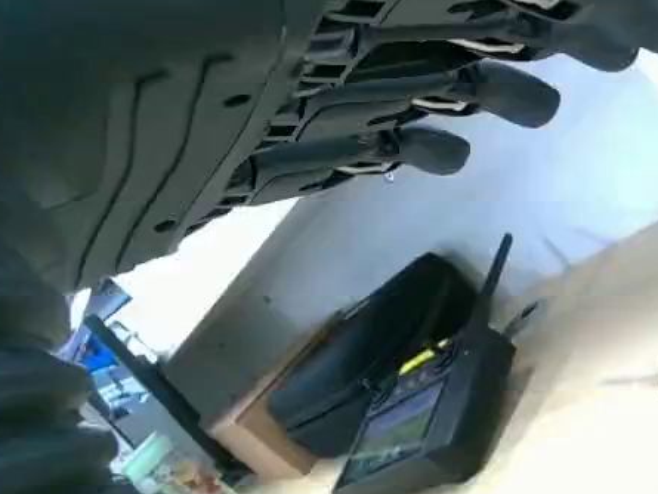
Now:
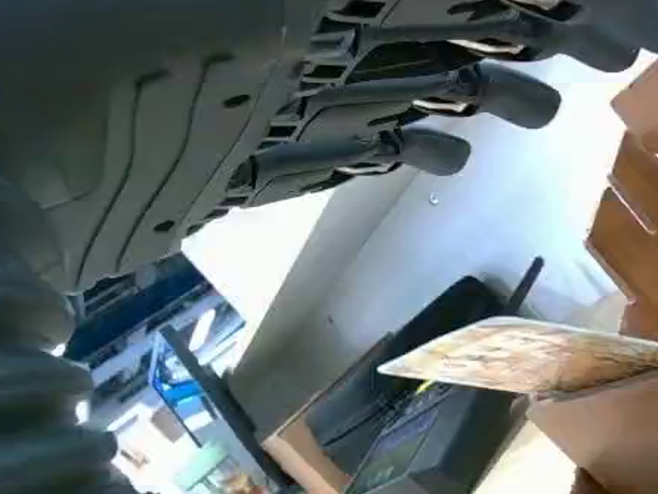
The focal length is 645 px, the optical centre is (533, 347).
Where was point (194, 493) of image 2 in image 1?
[144, 486]
